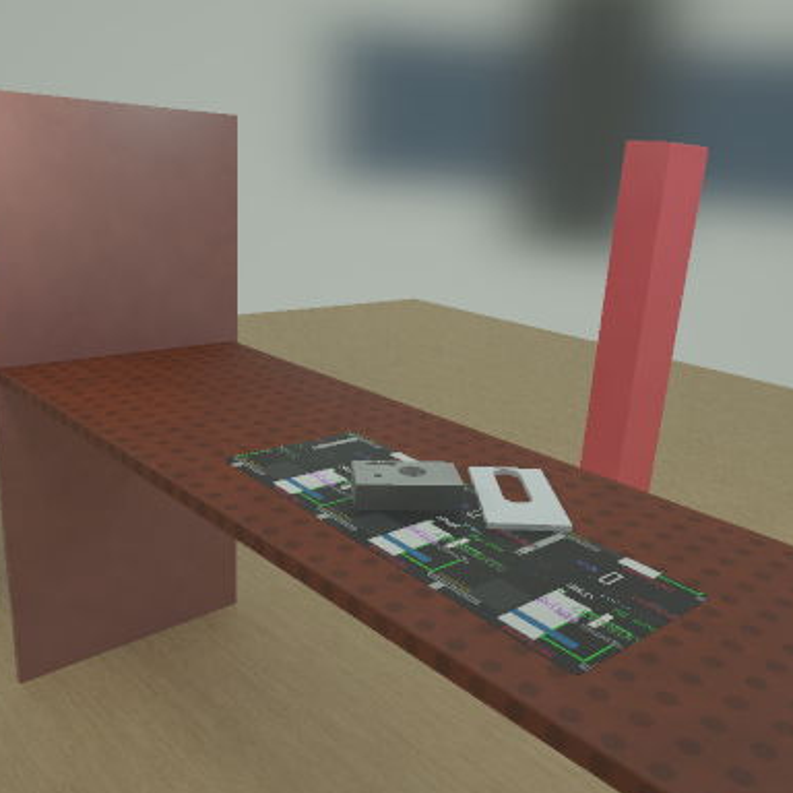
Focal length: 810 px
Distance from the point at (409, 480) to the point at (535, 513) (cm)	18 cm
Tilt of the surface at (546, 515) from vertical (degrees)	89°
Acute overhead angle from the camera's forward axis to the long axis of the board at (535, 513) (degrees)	3°
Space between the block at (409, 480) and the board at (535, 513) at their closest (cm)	3 cm
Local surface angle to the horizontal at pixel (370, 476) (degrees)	2°
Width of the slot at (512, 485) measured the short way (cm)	4 cm
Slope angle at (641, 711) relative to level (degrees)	0°
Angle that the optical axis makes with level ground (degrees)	16°
